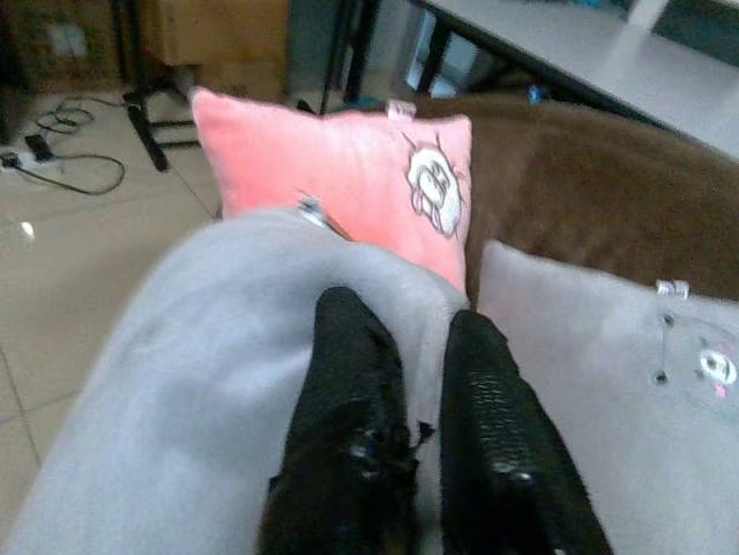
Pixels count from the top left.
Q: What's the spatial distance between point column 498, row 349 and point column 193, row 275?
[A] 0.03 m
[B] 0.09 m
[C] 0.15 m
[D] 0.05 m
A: [B]
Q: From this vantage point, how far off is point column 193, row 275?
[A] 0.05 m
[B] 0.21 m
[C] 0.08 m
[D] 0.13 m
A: [D]
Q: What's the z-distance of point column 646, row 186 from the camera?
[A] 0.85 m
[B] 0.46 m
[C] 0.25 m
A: [B]
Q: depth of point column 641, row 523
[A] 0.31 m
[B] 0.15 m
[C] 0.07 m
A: [A]
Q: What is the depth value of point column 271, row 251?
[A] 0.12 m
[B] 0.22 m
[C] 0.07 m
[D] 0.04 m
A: [A]
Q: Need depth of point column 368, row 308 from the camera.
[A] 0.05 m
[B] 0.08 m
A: [B]
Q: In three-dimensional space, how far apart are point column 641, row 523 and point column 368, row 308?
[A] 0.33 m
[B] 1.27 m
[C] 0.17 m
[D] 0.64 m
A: [A]
